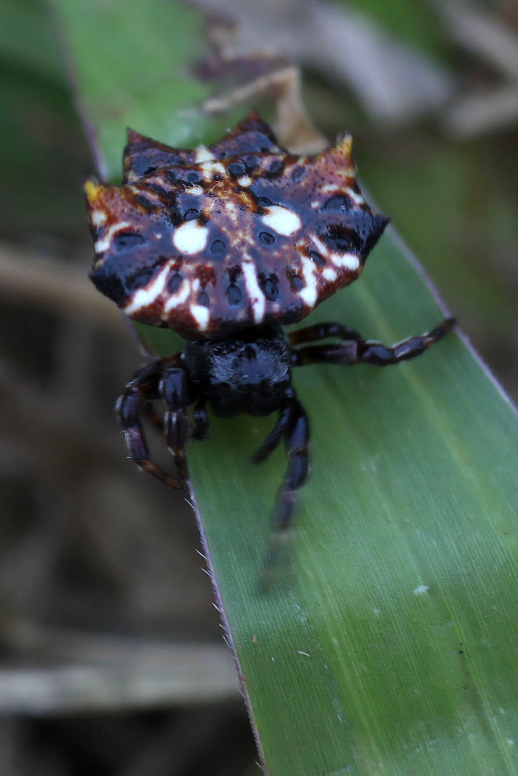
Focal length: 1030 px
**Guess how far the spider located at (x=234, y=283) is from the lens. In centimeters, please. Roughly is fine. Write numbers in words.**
three centimetres

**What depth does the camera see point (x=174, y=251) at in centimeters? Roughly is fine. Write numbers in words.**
three centimetres

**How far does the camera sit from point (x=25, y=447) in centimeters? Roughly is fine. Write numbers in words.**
four centimetres

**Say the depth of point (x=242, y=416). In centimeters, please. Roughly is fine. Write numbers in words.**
three centimetres

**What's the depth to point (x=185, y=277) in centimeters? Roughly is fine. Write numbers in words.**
three centimetres

